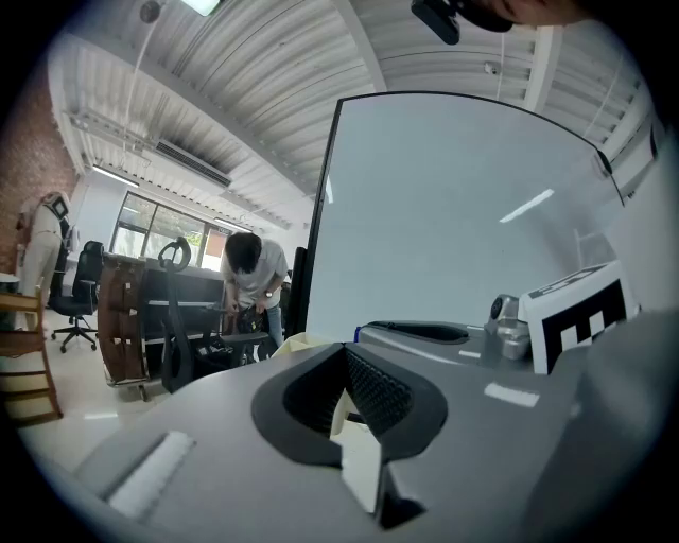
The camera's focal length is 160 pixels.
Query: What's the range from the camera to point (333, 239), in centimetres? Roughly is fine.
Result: 31 centimeters.
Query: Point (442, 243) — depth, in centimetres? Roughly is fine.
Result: Its depth is about 25 centimeters.
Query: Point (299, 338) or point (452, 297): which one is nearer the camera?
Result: Point (452, 297) sits closer.
